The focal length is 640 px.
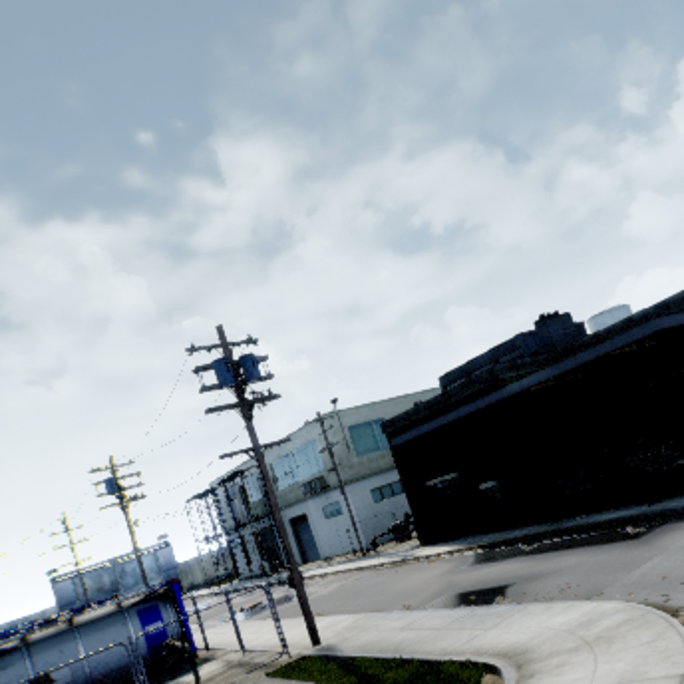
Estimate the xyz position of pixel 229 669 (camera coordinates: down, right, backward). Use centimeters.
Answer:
(1005, -334, -1906)

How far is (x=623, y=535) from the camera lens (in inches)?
730

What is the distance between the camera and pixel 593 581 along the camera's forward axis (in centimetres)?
1449

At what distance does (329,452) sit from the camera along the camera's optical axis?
4189 centimetres

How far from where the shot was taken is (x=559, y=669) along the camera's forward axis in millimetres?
9306

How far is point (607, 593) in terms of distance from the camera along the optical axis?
1308cm

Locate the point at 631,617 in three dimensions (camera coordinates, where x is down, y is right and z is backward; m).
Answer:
(4.96, 5.18, -10.42)

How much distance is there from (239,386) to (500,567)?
10585mm

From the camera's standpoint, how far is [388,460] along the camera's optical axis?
1813 inches

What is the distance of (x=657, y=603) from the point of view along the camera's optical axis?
11.2 meters

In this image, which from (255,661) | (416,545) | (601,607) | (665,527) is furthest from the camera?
(416,545)

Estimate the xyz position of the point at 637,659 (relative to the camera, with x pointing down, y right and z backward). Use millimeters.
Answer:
(4722, 4377, -8558)

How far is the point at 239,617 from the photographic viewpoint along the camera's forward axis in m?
33.0

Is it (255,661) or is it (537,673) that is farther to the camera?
(255,661)

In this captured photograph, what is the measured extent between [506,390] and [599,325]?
35993mm

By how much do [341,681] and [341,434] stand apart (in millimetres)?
31849

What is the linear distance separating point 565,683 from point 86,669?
18.8 m

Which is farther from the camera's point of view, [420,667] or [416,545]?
[416,545]

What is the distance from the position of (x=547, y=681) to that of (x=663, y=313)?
64.0ft

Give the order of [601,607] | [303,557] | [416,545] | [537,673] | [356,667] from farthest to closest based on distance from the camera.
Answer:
[303,557], [416,545], [356,667], [601,607], [537,673]

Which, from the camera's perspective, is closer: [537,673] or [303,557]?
[537,673]

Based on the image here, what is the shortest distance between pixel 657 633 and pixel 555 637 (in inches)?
83.4

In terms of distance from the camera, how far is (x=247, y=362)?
770 inches
